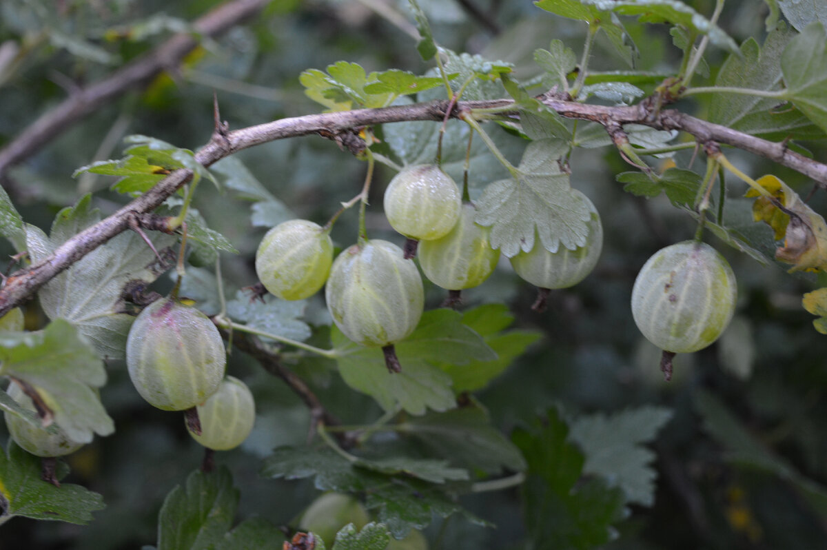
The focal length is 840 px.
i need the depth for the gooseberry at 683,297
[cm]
14.0 centimetres.
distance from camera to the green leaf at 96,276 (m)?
0.152 metres.
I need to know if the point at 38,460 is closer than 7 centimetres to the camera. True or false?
False.
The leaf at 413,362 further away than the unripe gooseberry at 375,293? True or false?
True.
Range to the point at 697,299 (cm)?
14.0 centimetres.
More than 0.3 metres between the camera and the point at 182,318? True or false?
False.
